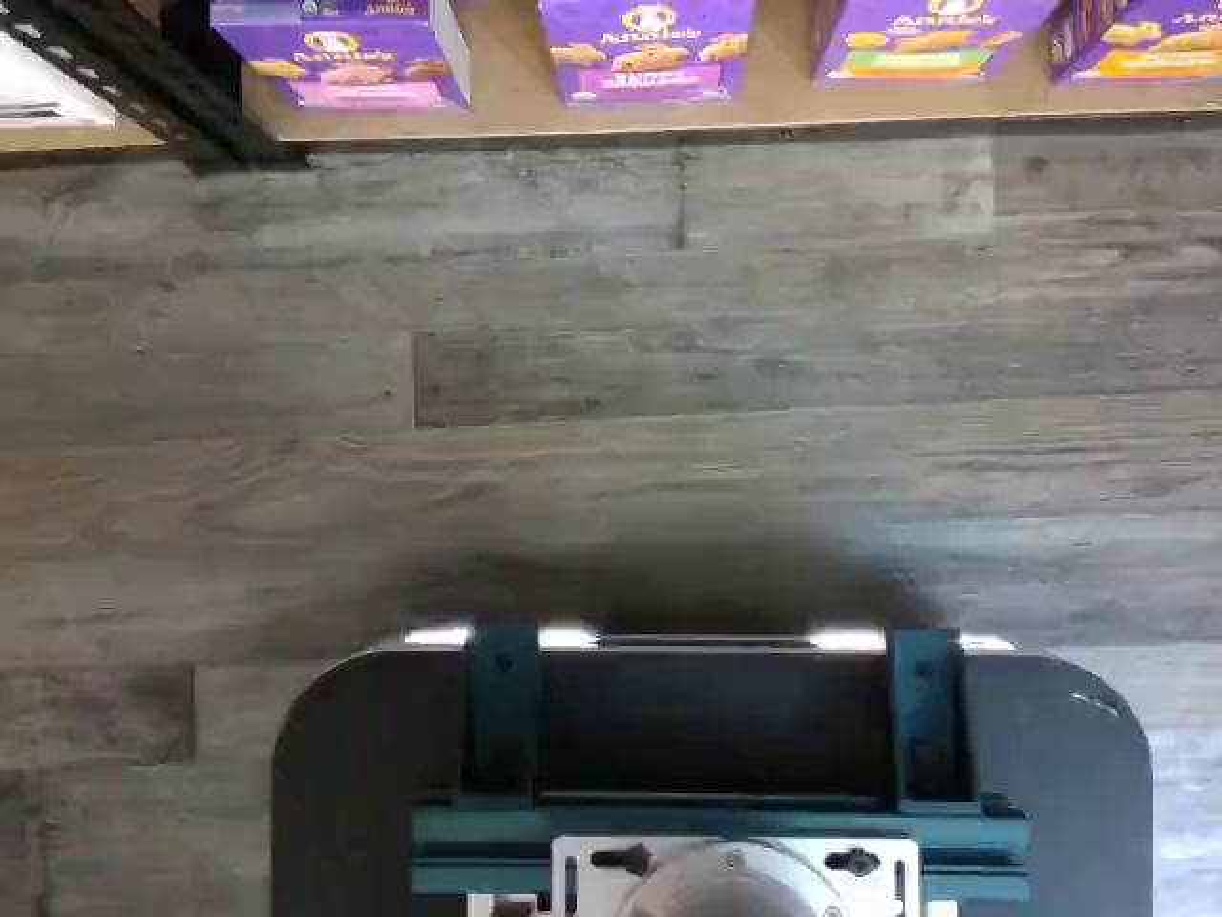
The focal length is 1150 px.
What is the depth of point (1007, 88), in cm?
92.3
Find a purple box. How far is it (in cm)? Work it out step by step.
Position in the image: (329, 52)
Opposite edges: (239, 54), (466, 54)
Apparent size = 466 − 239 = 227 px
Actual size ≈ 16.6 cm
Distance = focal length × actual size / apparent size = 1150 × 16.6 / 227 = 84.1 cm
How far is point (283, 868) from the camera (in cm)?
65.9
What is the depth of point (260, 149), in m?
0.945
